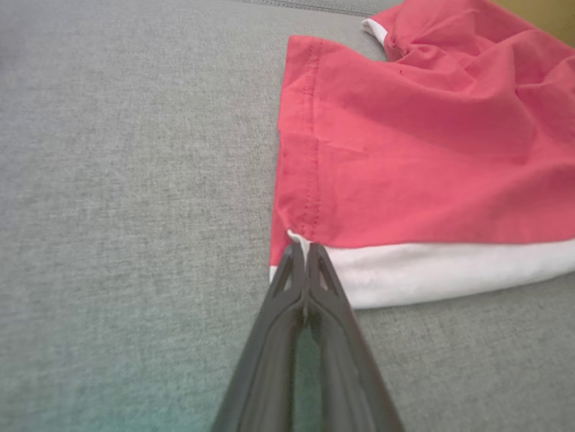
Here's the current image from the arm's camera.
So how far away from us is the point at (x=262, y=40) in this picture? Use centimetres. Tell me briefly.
Roughly 20cm.
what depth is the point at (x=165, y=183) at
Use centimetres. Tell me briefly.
About 11cm from the camera.
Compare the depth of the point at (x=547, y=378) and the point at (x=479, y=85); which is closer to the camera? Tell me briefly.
Going with the point at (x=547, y=378).
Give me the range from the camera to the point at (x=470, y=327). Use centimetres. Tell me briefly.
Roughly 10cm.
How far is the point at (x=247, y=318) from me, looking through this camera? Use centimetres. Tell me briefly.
It's 9cm away.
